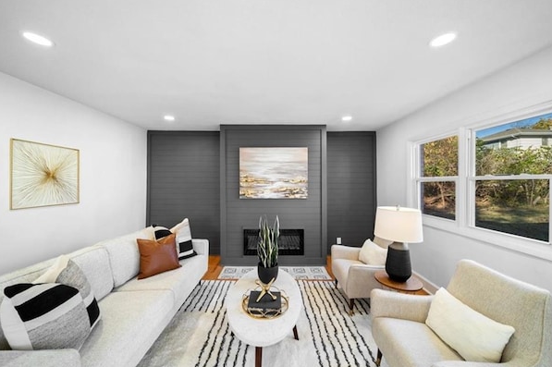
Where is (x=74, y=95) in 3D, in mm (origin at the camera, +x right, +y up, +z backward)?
(-2417, 1051, -2570)

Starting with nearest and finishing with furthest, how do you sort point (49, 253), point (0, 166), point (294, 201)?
point (0, 166), point (49, 253), point (294, 201)

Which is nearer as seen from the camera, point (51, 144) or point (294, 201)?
point (51, 144)

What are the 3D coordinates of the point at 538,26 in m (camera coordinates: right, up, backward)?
(1.72, 1.03, -1.52)

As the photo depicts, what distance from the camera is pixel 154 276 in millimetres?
2315

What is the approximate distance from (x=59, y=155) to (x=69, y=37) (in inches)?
67.4

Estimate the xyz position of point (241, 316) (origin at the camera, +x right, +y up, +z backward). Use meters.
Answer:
(-0.27, -1.04, -1.72)

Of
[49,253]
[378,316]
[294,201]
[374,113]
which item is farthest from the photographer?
[294,201]

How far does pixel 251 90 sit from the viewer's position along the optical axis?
2.45m

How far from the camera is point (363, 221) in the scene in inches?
182

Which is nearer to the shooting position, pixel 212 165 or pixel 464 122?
pixel 464 122

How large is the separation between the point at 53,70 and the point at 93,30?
1000mm

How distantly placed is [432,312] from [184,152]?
173 inches

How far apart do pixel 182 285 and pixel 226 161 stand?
226 centimetres

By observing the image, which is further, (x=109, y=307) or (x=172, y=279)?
(x=172, y=279)

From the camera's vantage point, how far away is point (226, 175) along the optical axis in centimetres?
400

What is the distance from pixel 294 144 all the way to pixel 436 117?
2.07 m

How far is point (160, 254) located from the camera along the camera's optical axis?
8.00 feet

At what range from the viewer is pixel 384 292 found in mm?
1755

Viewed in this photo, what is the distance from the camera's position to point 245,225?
13.2 ft

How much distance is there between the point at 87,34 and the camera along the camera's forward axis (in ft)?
4.89

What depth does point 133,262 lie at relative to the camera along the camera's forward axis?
2.36 metres

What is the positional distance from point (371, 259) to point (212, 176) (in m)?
3.22
